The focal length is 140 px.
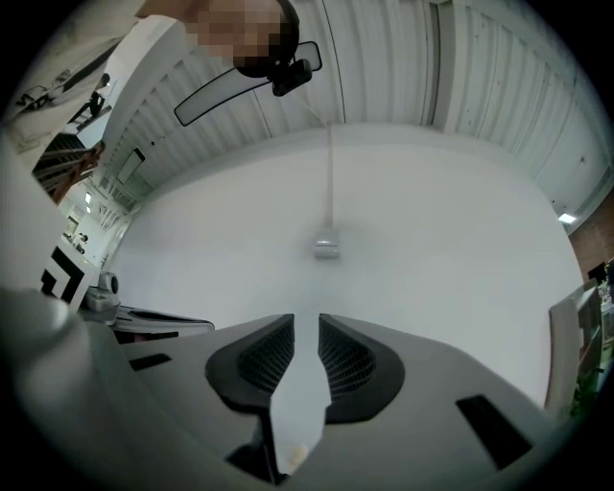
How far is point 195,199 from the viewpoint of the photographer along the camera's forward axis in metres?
0.947

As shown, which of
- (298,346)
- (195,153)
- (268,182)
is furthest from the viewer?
(195,153)

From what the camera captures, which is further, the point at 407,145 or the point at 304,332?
the point at 407,145

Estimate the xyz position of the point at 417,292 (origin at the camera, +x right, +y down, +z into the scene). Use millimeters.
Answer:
(326, 144, 357)

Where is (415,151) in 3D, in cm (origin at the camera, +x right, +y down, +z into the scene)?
(69.1, -59.2, 70.5)

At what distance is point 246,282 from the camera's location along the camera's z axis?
1.632ft

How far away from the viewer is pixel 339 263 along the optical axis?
46.1cm

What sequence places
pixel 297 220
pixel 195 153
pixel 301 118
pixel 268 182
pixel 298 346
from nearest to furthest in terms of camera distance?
pixel 298 346, pixel 297 220, pixel 268 182, pixel 301 118, pixel 195 153

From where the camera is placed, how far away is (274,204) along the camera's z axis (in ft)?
2.215

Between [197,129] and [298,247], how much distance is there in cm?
181.5

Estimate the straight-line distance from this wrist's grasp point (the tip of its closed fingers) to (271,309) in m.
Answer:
0.370

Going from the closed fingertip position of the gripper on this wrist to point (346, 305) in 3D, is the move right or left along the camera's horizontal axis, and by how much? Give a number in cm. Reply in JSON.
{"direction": "right", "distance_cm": 11.9}

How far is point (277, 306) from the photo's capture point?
0.429m

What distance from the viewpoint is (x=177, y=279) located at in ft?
1.985

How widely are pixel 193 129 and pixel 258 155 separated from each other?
1016mm

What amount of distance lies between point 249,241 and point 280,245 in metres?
0.150

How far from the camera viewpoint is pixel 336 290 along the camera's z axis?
1.379ft

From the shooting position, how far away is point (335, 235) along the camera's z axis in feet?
1.486

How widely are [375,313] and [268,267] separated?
38.0 centimetres

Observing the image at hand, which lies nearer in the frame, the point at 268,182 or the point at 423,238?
the point at 423,238

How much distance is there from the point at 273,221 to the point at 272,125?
3.706 feet

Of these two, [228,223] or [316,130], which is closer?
[228,223]

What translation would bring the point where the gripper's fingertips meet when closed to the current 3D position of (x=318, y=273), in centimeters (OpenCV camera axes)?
(4.3, 4.1, 35.1)

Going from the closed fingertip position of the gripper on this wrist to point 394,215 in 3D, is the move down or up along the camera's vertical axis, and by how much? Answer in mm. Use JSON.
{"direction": "up", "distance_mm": 167}

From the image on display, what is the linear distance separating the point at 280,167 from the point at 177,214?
36.63 inches

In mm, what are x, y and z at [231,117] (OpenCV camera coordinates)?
(-725, -1214, 1024)

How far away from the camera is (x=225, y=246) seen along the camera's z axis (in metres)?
0.612
